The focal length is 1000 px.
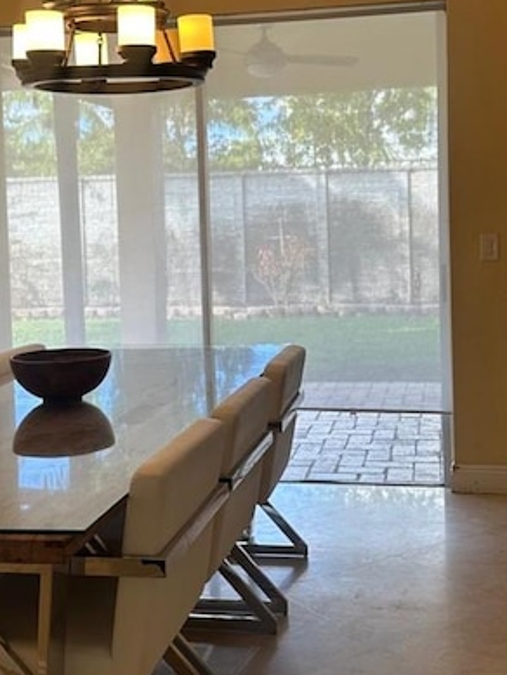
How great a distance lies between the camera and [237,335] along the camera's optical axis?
5.19m

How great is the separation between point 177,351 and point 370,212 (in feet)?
4.92

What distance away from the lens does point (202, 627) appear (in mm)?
3339

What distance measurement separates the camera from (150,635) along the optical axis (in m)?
2.19

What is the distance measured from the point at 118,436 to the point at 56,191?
272 cm

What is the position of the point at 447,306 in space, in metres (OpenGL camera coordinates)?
(0.95, 0.16, -4.93)

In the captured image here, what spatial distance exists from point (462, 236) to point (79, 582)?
8.97ft

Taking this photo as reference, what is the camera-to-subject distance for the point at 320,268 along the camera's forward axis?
5.13m

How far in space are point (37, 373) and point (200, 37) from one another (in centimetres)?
116

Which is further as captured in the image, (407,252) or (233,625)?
(407,252)

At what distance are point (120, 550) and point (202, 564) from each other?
13.4 inches

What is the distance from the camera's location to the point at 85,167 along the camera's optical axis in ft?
16.8

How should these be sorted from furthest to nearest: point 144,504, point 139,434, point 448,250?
point 448,250
point 139,434
point 144,504

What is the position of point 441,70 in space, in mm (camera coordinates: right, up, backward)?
(903, 1283, -4718)

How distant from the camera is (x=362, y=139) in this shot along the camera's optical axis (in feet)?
16.4

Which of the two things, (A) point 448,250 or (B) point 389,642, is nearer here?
(B) point 389,642

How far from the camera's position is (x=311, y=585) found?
369 centimetres

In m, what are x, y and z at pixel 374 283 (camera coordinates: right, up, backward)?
(0.62, 0.28, -5.10)

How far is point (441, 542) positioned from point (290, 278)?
5.36 feet

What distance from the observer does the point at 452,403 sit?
4812 millimetres

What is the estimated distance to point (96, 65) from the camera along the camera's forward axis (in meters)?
2.94

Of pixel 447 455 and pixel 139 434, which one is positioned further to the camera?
pixel 447 455

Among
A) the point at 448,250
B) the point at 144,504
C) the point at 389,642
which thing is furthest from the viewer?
the point at 448,250
